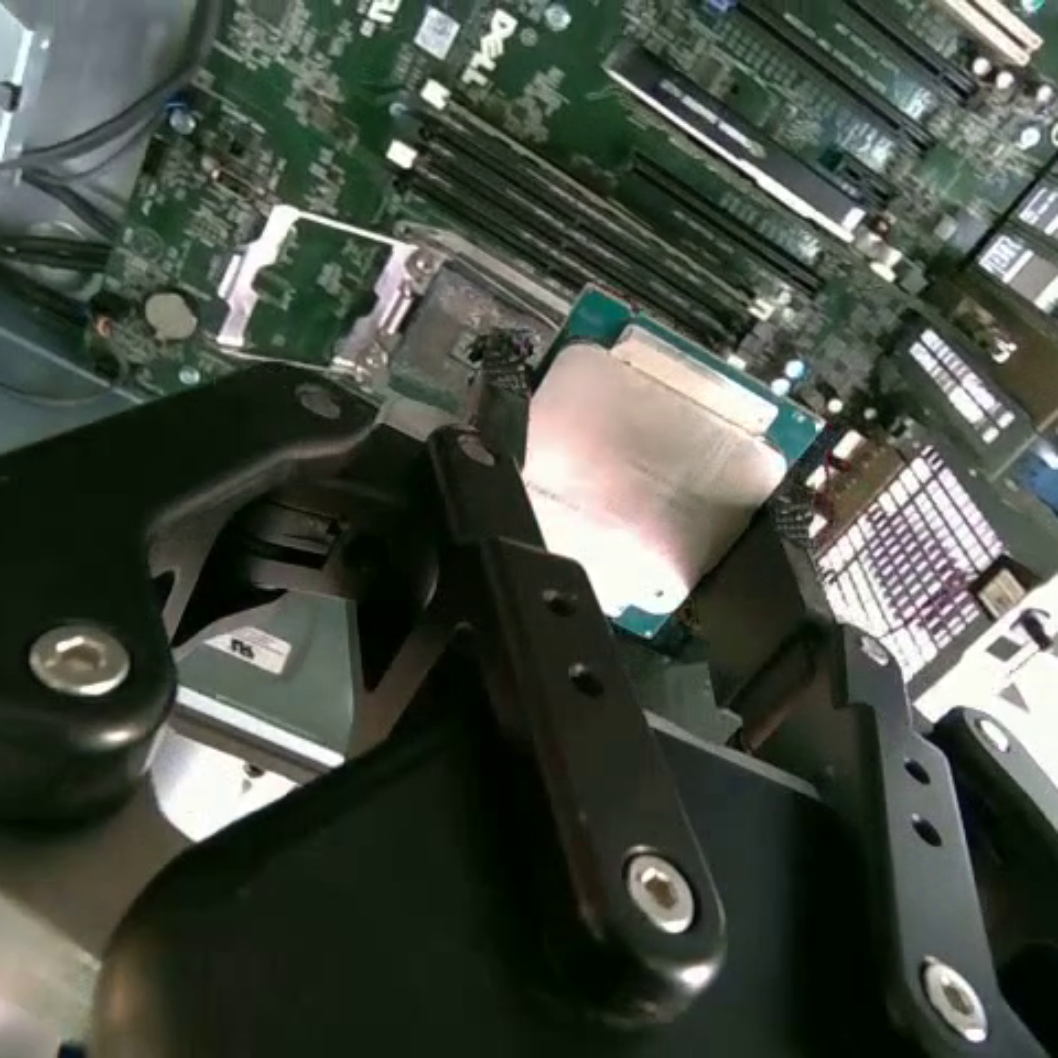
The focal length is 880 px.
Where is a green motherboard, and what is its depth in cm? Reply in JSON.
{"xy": [761, 170], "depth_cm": 25.5}
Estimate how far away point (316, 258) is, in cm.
34.3
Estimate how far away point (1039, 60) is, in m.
0.301
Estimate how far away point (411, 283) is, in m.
0.341
